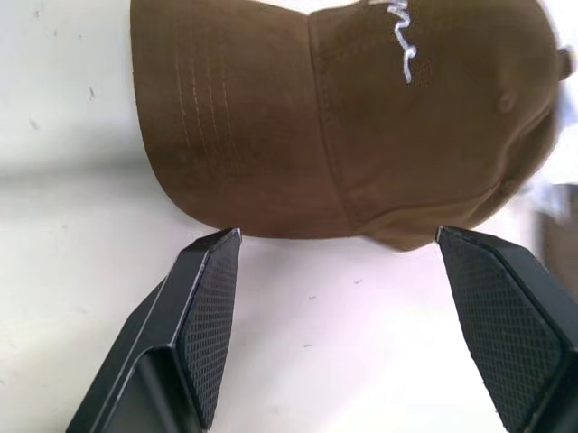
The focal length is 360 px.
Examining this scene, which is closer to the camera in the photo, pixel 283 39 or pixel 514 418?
pixel 514 418

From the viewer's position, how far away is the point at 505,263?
7.1 centimetres

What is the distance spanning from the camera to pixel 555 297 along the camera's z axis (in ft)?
0.20

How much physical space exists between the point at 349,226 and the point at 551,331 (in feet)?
0.38

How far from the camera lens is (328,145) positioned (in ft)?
0.47

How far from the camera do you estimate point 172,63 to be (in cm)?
12.4

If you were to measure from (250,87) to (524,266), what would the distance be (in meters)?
0.10

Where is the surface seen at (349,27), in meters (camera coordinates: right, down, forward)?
(0.026, -0.076, 0.141)

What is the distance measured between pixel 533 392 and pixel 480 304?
2.1cm

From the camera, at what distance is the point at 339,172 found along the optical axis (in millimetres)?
149

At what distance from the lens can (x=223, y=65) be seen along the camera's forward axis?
128mm

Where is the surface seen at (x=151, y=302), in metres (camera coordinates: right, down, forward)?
(-0.024, 0.016, 0.065)

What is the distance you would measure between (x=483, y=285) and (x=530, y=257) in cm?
1.1

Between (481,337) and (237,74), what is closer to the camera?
(481,337)

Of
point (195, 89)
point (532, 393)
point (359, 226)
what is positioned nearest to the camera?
point (532, 393)

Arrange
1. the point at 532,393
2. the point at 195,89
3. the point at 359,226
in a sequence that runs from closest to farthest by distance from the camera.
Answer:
1. the point at 532,393
2. the point at 195,89
3. the point at 359,226

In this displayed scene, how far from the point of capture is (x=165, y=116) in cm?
12.4

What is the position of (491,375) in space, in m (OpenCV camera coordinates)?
(0.043, 0.033, 0.074)

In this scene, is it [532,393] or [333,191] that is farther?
[333,191]

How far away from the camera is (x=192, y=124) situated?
0.13 meters

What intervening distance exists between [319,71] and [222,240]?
0.294ft

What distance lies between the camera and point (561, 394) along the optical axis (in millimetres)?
58

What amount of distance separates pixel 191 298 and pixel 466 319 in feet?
0.21
